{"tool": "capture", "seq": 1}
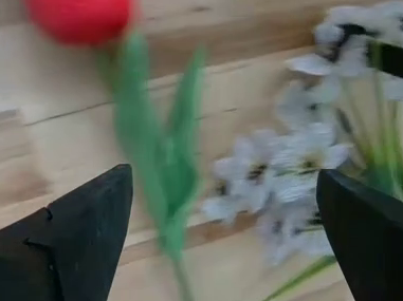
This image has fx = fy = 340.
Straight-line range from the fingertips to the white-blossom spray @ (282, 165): 4.6 cm.
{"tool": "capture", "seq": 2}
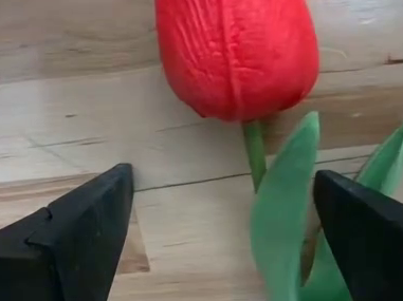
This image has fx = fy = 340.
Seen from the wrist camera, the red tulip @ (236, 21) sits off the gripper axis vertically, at 5.1 cm up.
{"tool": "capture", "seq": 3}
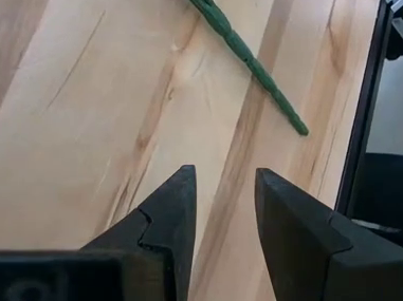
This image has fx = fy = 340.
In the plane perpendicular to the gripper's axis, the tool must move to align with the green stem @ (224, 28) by 0.0 cm left and 4.5 cm up.
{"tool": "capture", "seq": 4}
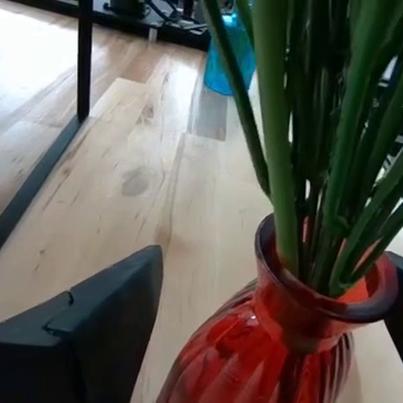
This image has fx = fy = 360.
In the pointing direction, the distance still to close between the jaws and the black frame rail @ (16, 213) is 10.2 cm.
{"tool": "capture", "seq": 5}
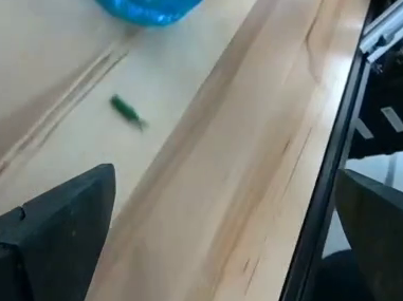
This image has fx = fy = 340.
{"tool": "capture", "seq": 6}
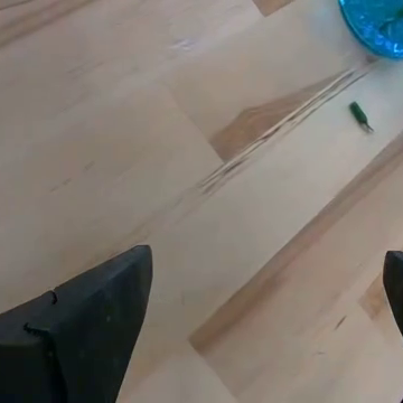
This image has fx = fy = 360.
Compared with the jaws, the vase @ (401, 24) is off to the right.
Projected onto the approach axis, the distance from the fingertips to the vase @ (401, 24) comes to 10.5 cm.
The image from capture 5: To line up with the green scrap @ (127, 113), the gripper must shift left.
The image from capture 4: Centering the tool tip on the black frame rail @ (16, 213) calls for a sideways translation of 14.4 cm left.
